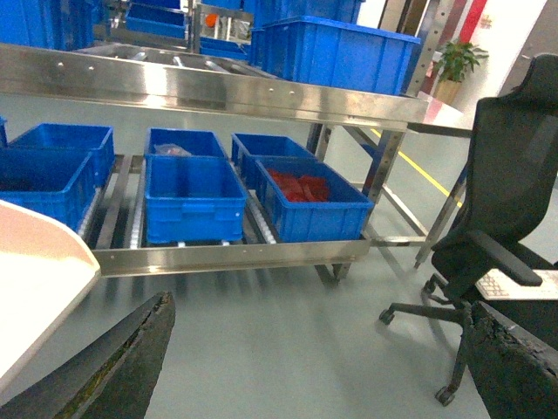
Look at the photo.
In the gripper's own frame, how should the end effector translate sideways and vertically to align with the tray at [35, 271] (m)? Left 0.175 m / down 0.076 m
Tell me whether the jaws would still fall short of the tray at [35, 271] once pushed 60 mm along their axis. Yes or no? Yes
